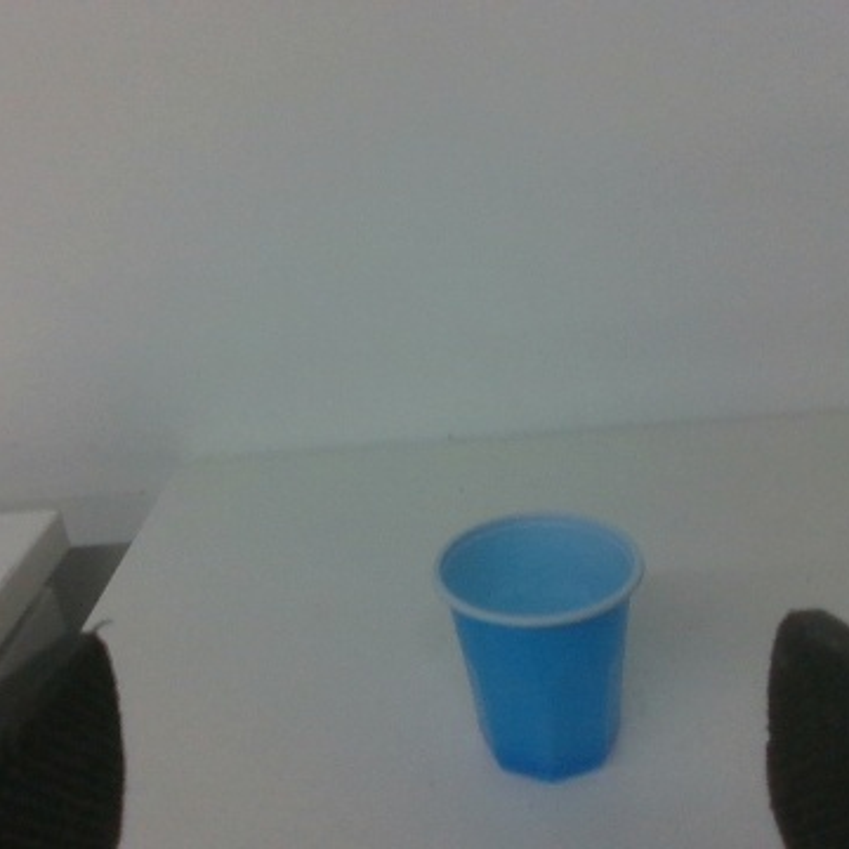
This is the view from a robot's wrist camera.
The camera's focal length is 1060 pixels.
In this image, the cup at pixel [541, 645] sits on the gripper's right.
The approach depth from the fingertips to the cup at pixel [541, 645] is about 189mm.
